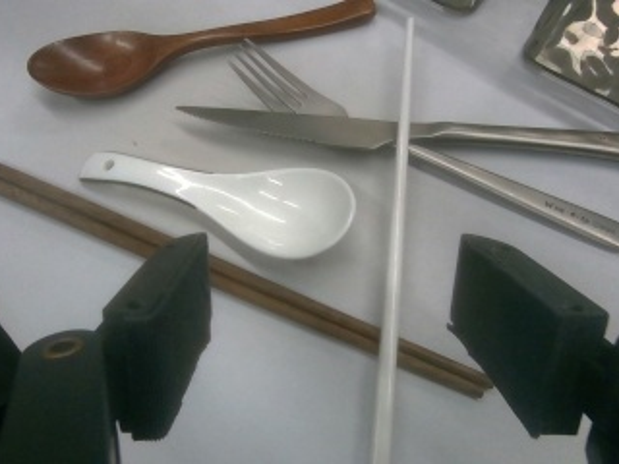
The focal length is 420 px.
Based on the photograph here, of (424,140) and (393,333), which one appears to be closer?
(393,333)

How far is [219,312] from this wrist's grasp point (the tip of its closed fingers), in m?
0.08

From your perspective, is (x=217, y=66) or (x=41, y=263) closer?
(x=41, y=263)

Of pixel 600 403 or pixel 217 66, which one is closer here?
pixel 600 403

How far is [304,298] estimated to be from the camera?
0.564 ft

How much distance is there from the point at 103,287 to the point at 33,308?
3.1 cm

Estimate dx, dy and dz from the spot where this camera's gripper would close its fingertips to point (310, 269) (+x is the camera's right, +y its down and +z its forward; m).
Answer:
(-0.004, 0.010, 0.068)

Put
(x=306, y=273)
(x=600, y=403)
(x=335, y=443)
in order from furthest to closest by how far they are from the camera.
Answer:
1. (x=306, y=273)
2. (x=335, y=443)
3. (x=600, y=403)

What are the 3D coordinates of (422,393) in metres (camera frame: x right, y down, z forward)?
(0.043, 0.061, 0.161)

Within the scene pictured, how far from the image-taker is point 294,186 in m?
0.18

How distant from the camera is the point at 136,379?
2.63 inches

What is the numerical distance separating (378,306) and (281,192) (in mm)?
63

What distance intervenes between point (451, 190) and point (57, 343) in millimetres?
168

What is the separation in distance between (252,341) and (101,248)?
0.268 ft

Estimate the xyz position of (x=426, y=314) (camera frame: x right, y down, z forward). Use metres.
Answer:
(0.047, 0.033, 0.172)

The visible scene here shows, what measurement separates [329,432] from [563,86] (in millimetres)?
196

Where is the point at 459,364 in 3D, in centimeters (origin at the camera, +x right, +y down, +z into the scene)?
(5.7, 5.1, 16.3)

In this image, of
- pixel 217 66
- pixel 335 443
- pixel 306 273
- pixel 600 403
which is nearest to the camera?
pixel 600 403

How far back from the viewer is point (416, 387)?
0.16 meters

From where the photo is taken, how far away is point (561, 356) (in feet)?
0.23

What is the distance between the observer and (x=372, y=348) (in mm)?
166

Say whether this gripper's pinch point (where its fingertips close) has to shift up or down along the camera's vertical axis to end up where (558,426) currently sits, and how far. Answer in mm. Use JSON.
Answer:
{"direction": "down", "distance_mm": 27}

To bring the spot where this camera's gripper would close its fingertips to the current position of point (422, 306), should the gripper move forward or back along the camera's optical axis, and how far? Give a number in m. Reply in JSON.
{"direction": "forward", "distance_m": 0.061}

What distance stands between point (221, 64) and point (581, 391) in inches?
8.44

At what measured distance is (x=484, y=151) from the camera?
19.8 cm

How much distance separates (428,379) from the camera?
0.16 m

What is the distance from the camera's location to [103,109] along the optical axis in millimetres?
217
